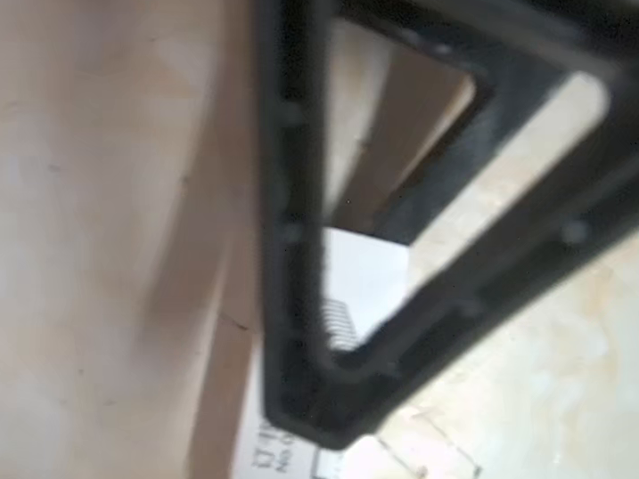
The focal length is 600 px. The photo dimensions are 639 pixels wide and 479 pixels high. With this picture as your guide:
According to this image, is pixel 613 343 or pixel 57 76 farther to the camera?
pixel 613 343

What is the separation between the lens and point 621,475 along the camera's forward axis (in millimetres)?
160

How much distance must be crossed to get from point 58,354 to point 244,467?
49 millimetres

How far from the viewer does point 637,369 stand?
16.5 cm

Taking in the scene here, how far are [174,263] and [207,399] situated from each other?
3.1 centimetres

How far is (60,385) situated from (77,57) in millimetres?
71

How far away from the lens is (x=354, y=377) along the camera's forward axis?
89 millimetres

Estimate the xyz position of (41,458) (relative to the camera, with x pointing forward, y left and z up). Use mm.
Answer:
(125, 62, -46)

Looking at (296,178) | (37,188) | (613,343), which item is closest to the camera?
(296,178)

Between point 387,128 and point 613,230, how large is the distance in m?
0.088

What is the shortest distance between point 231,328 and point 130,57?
0.064m

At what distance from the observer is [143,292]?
0.446 feet

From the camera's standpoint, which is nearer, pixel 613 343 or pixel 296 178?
pixel 296 178

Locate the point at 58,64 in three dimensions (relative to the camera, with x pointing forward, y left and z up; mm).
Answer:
(139, 61, 37)

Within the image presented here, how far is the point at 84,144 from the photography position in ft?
0.451

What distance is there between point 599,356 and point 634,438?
0.022 metres

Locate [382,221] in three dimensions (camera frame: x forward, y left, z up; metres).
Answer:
(0.135, -0.013, 0.003)

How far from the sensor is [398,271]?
134 mm

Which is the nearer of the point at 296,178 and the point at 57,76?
the point at 296,178

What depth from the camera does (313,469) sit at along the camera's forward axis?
12.6cm

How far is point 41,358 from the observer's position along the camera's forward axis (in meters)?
0.128

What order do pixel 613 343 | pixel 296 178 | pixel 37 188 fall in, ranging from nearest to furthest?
pixel 296 178 < pixel 37 188 < pixel 613 343

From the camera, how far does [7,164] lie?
0.132m
